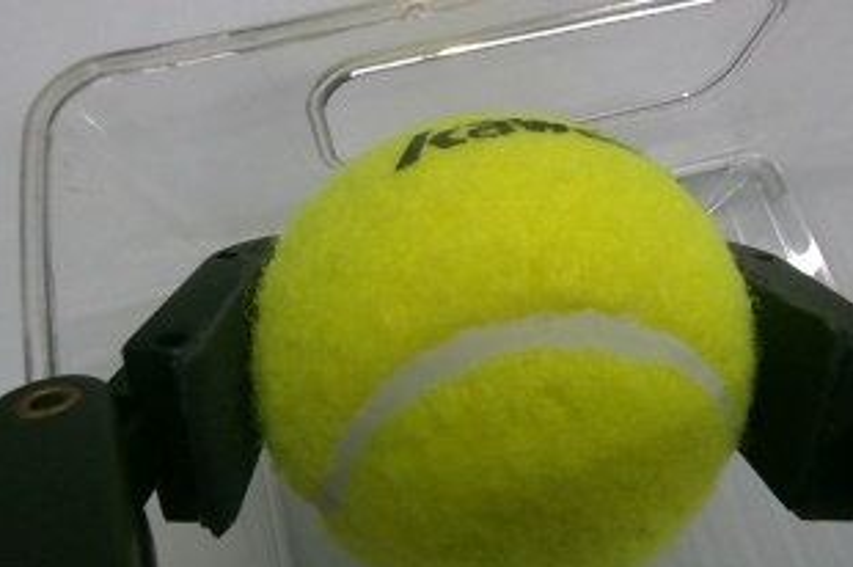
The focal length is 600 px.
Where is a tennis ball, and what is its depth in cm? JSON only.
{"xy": [502, 328], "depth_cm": 6.7}
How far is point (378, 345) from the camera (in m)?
0.070
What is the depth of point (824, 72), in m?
0.170
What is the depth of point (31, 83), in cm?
17.4
